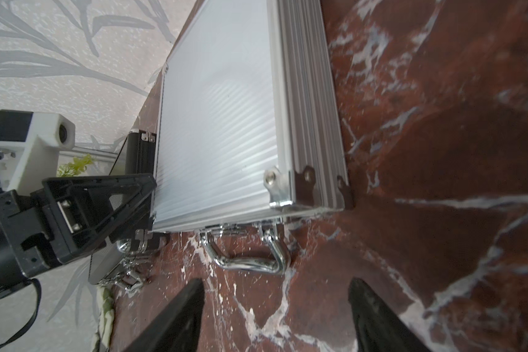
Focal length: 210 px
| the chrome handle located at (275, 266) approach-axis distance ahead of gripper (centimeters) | 5.6 |
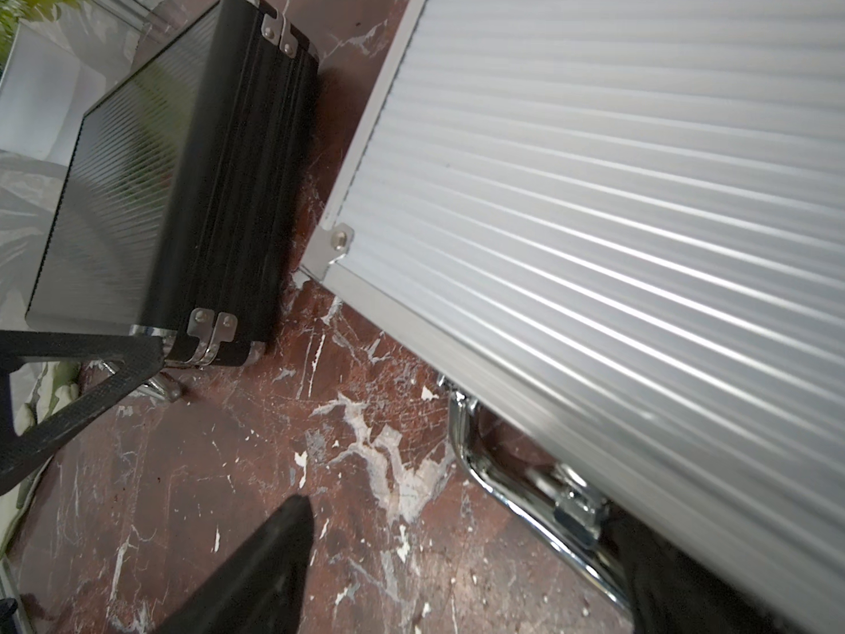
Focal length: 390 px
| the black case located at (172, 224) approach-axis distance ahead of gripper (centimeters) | 12.9 |
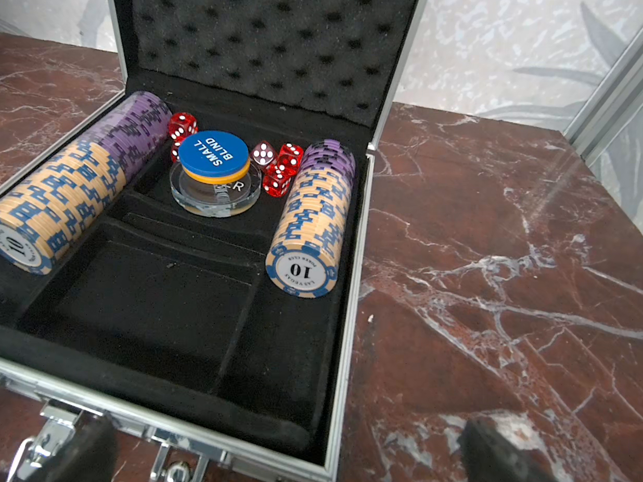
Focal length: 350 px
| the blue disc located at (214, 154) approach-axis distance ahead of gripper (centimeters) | 18.1 |
